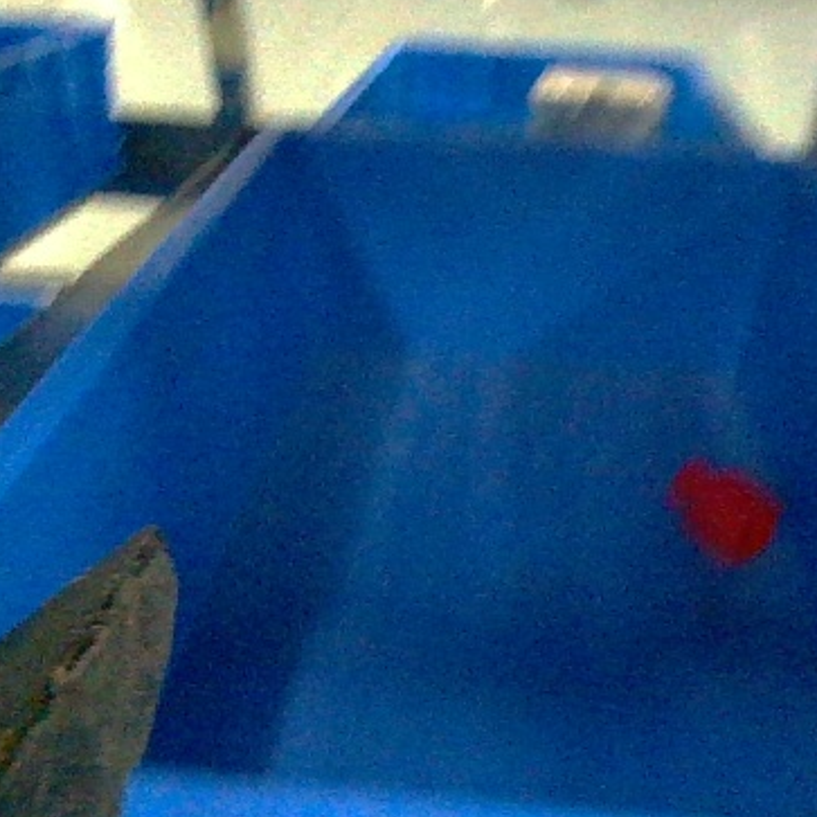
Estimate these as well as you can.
**how wide the red brick located at (725,512) is? Give it in m. Format: JSON**
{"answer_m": 0.066}

**Give me the depth of the red brick located at (725,512). Give it in m. Format: JSON**
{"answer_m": 0.492}

